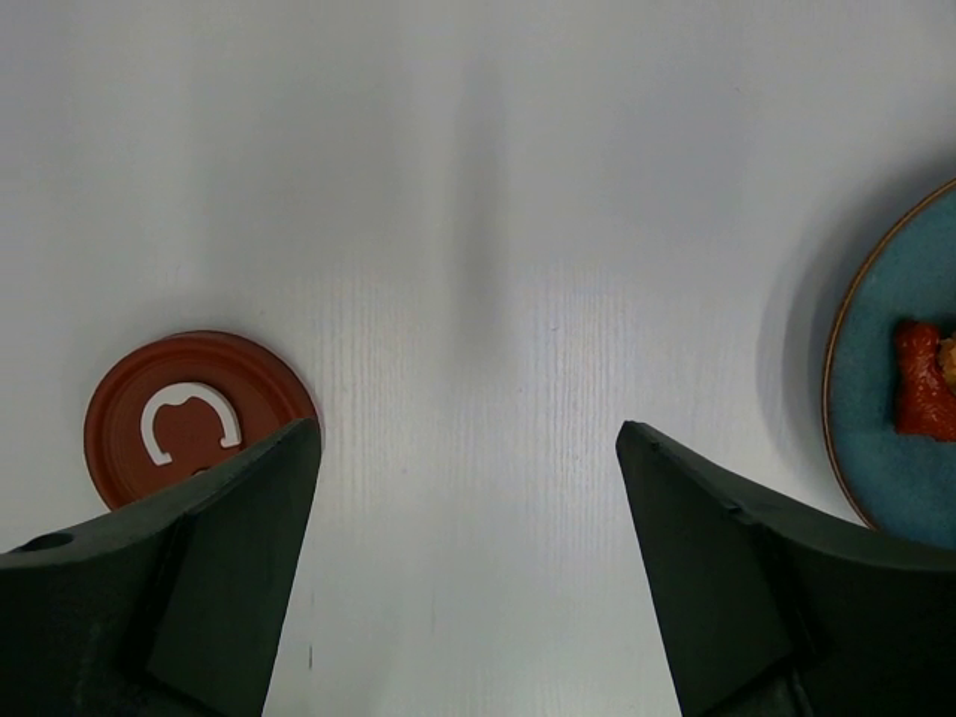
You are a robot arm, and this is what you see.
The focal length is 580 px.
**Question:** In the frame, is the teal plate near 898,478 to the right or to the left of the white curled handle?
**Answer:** right

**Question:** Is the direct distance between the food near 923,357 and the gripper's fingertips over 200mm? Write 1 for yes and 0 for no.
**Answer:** 1

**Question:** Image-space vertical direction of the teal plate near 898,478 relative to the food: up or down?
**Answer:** down

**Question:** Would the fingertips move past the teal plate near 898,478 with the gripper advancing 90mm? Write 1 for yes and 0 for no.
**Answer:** 1

